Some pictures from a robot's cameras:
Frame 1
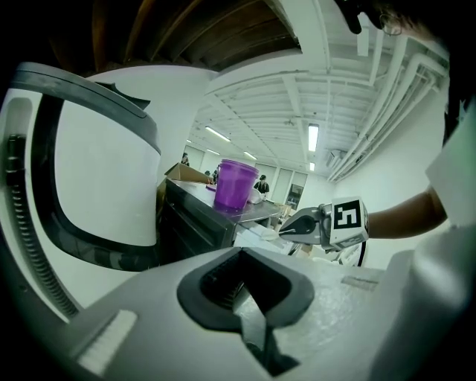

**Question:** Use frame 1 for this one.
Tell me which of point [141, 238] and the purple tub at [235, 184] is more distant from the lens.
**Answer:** purple tub at [235, 184]

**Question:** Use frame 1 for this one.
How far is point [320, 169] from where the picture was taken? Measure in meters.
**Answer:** 4.02

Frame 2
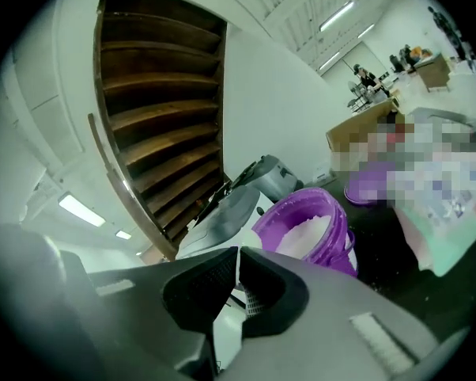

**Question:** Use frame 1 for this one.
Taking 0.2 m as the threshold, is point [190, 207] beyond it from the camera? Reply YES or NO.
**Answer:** YES

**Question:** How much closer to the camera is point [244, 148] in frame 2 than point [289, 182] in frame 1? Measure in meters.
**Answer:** 2.84

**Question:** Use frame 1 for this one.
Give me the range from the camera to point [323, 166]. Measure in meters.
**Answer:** 3.79

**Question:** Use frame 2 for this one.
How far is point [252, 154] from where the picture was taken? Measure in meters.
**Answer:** 1.54

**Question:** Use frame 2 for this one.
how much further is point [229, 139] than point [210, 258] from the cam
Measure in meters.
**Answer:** 1.51

